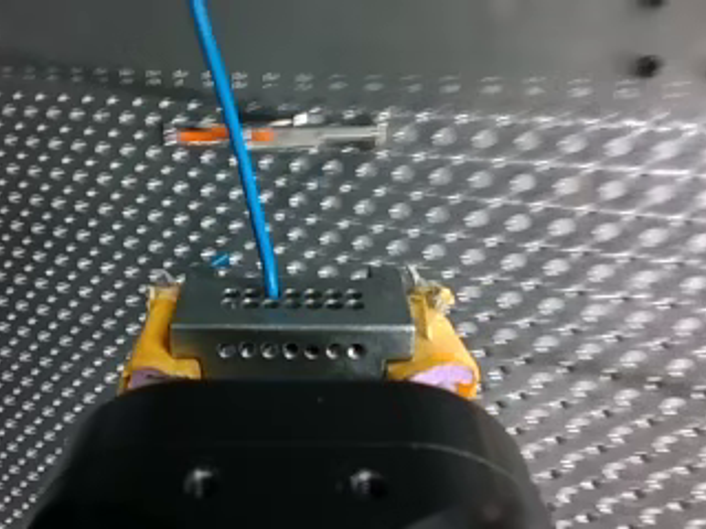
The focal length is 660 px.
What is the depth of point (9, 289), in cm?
49.8
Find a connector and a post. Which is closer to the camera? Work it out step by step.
Connector: pixel (292, 320), depth: about 12.0 cm
Post: pixel (332, 135), depth: about 36.6 cm
Compare the depths: 12.0 < 36.6
Answer: connector
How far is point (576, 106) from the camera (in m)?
0.314
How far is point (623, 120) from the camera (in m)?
0.307
